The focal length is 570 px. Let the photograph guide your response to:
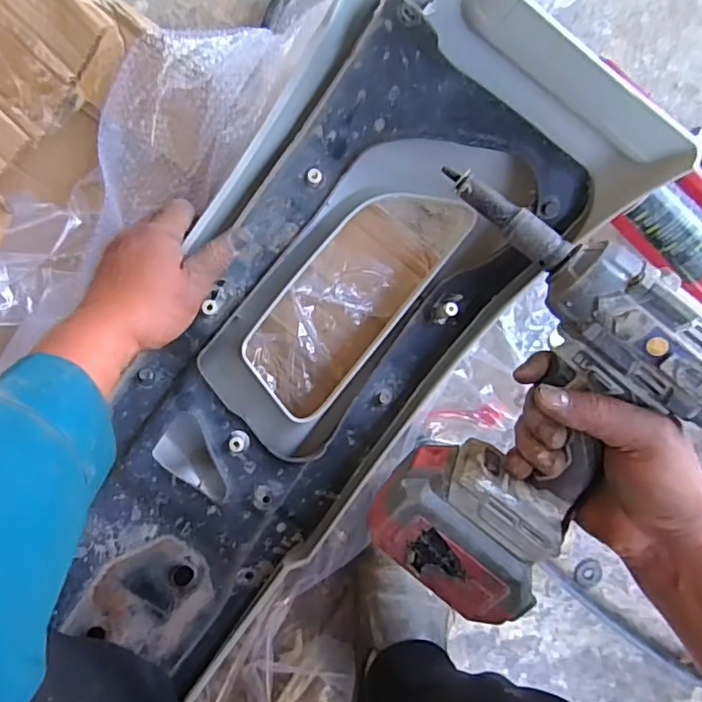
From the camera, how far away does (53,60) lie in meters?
0.360

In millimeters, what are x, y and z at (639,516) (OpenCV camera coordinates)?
(174, 100, 366)

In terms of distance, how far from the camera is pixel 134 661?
457mm

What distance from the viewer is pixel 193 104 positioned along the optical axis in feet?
1.491

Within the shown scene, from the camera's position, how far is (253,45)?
0.450 m

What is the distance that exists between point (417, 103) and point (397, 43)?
0.047 m

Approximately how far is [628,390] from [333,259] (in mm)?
287

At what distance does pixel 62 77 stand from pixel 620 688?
78.6cm

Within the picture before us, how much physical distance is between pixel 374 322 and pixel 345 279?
1.99 inches

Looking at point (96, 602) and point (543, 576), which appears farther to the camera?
point (543, 576)

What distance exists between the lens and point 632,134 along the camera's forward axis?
42.2cm

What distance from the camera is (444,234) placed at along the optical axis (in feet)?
1.927

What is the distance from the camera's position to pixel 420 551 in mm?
416

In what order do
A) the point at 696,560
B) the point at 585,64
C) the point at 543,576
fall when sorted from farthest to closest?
the point at 543,576, the point at 585,64, the point at 696,560

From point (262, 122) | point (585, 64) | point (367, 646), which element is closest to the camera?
point (585, 64)

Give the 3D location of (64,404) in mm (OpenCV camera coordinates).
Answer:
(-175, 32, 333)

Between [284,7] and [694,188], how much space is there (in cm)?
39.1

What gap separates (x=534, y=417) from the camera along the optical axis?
386 mm

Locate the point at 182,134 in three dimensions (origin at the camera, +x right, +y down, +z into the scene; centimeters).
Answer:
(-14.7, -18.7, 47.2)

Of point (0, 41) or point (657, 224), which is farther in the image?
point (657, 224)

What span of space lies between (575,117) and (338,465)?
353 millimetres

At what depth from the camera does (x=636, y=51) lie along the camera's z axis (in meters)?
0.616

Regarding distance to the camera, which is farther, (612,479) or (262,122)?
(262,122)
